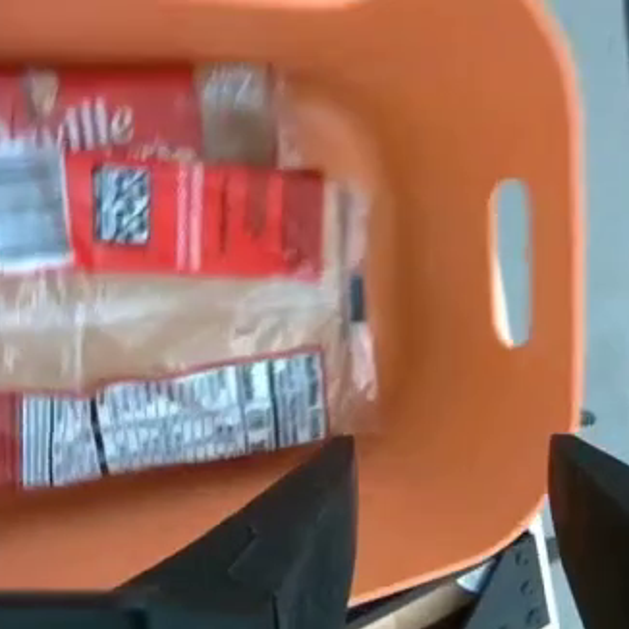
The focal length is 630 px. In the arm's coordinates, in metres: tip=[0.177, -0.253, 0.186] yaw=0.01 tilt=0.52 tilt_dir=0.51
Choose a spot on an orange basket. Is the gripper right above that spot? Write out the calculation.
Orange basket: pixel (437, 74)
Going straight down, the gripper lands at: (247, 358)
Offset right in the picture ≈ 0.060 m
Offset up in the picture ≈ 0.104 m
Picture right, in the arm's axes = (cos(yaw), sin(yaw)) = (cos(0.01), sin(0.01)) = (1.000, 0.010)
Picture up, in the arm's axes = (-sin(yaw), cos(yaw)) = (-0.010, 1.000)
Move = offset right × picture right + offset up × picture up = 0.060 × (1.000, 0.010) + 0.104 × (-0.010, 1.000) = (0.059, 0.105) m
Target = tip + move = (0.177, -0.253) + (0.059, 0.105) = (0.236, -0.148) m
Length of the move = √(0.059² + 0.105²) = 0.120 m
Lined up (within 0.02 m)? 0.120 ≥ 0.02, so no
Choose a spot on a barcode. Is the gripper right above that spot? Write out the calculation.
Barcode: pixel (16, 176)
Going straight down, the gripper lands at: (247, 358)
Offset right in the picture ≈ -0.075 m
Offset up in the picture ≈ 0.065 m
Picture right, in the arm's axes = (cos(yaw), sin(yaw)) = (cos(0.01), sin(0.01)) = (1.000, 0.010)
Picture up, in the arm's axes = (-sin(yaw), cos(yaw)) = (-0.010, 1.000)
Move = offset right × picture right + offset up × picture up = -0.075 × (1.000, 0.010) + 0.065 × (-0.010, 1.000) = (-0.076, 0.064) m
Target = tip + move = (0.177, -0.253) + (-0.076, 0.064) = (0.101, -0.189) m
Length of the move = √((-0.076)² + 0.064²) = 0.099 m
Lined up (within 0.02 m)? 0.099 ≥ 0.02, so no
